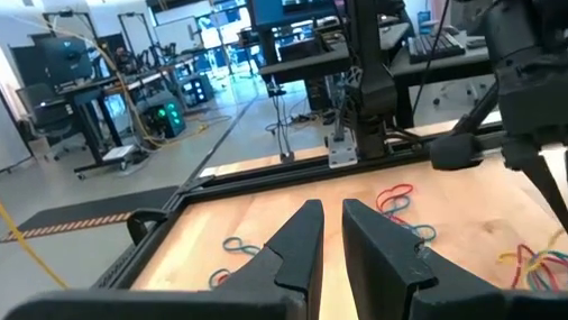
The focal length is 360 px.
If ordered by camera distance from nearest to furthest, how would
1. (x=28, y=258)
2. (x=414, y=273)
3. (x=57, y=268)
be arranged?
(x=414, y=273), (x=57, y=268), (x=28, y=258)

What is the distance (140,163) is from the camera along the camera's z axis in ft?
13.384

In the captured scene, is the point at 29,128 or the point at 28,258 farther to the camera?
the point at 29,128

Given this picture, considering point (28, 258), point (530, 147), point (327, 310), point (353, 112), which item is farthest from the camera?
point (28, 258)

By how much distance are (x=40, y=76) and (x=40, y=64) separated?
14.0 centimetres

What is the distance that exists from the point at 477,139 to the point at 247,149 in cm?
329.6

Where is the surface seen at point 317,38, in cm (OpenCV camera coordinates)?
(11.1, -40.6, 121.2)

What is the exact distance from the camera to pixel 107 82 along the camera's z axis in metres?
4.229

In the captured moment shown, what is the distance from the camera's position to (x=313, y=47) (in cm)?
121.1

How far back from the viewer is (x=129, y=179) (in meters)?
3.668

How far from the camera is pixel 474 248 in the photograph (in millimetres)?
393

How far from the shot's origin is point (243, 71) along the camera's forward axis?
5.172m

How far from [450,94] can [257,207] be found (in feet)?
10.980

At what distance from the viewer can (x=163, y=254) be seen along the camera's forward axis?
21.79 inches

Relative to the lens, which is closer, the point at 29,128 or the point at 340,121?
the point at 340,121

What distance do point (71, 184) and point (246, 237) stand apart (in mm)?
4069

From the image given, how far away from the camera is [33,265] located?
248.7 cm

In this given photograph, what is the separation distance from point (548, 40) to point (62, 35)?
16.850 ft

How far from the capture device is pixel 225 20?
16.100 feet

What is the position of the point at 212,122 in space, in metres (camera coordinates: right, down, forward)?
(-0.961, -0.502, 4.972)

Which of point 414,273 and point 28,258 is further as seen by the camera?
point 28,258

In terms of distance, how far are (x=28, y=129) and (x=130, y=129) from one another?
146.3 cm

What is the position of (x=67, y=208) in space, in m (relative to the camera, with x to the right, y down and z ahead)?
(-1.927, 0.431, 3.308)
